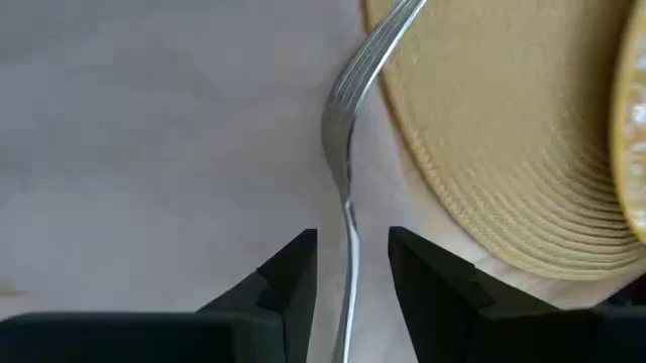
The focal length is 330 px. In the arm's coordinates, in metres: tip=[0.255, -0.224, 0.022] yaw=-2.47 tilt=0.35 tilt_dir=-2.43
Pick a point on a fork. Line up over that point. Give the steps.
Fork: at (343, 182)
Where the gripper would land: (325, 208)
Error right in the image: about 0.008 m
Error up in the image: about 0.010 m
Image right, in the arm's axes = (cos(yaw), sin(yaw)) = (cos(-2.47), sin(-2.47)) = (-0.783, -0.622)
Image up, in the arm's axes = (-sin(yaw), cos(yaw)) = (0.622, -0.783)
Move = error right * image right + error up * image up = 0.008 * (-0.783, -0.622) + 0.010 * (0.622, -0.783) = (0.000, -0.013) m
Goal = tip + move = (0.255, -0.224) + (0.000, -0.013) = (0.255, -0.237) m
Distance to move = sqrt(0.000^2 + (-0.013)^2) = 0.013 m
Lined up before the move (within 0.02 m)? 0.013 < 0.02, so yes
